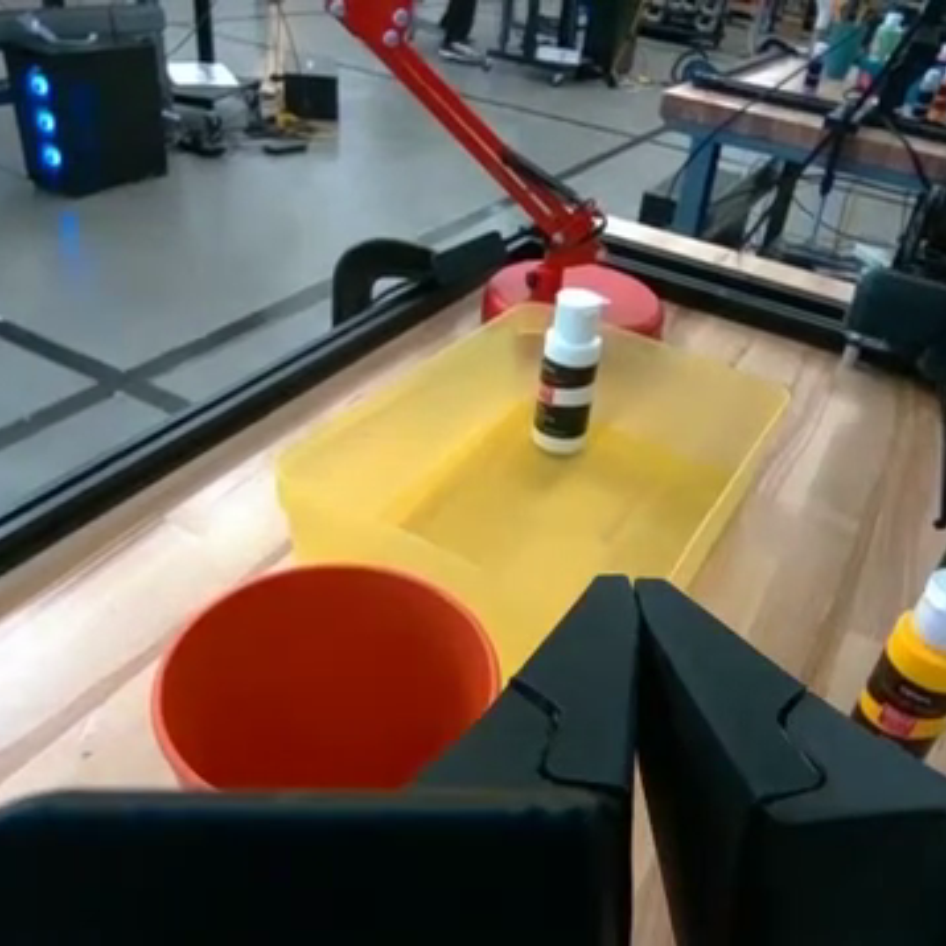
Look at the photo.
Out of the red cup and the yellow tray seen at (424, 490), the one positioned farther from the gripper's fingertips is the yellow tray.
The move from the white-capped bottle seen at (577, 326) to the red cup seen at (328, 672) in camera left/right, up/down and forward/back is 84mm left, 149mm down and 223mm back.
